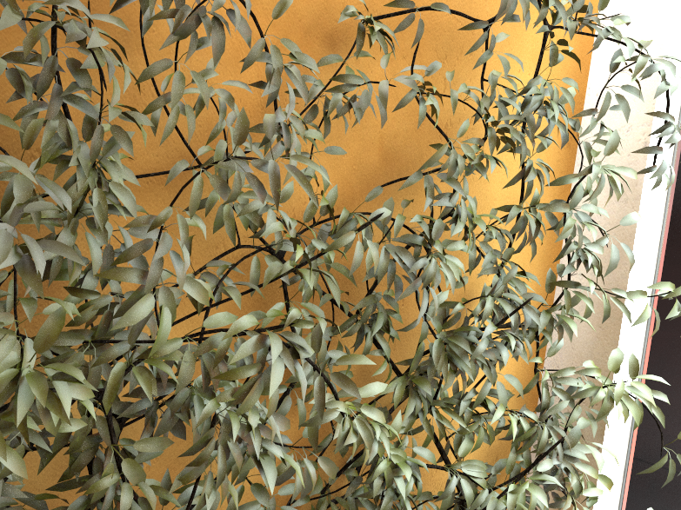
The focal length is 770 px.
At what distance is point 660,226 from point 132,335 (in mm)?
1625

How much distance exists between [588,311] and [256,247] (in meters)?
0.90

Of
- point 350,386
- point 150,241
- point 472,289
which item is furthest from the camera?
point 472,289

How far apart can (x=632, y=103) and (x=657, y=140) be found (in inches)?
5.2

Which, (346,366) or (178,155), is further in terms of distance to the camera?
(346,366)

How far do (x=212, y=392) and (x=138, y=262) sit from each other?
0.30m

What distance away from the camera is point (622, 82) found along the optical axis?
2.30m

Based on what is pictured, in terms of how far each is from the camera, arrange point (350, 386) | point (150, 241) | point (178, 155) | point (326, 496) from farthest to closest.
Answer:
point (326, 496) > point (178, 155) > point (350, 386) > point (150, 241)

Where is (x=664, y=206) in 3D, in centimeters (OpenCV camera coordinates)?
(94, -14, 225)

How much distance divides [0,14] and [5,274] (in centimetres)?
52

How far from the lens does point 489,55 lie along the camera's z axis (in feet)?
6.33

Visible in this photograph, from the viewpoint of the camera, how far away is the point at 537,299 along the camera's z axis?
1.91 meters

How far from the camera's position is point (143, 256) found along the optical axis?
1.47 meters

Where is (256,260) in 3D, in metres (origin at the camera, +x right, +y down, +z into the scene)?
(-0.17, 0.01, 1.59)

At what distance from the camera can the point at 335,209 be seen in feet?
6.29

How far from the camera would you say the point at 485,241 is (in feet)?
6.36

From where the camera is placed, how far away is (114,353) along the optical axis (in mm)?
1257

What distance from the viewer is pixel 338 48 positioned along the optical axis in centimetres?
189

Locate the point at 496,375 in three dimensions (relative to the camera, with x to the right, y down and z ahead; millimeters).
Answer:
(388, 302, 1921)

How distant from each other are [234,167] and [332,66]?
2.43 feet

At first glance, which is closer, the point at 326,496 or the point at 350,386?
the point at 350,386

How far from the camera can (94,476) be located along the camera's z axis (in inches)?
53.3

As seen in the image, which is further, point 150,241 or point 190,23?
point 190,23
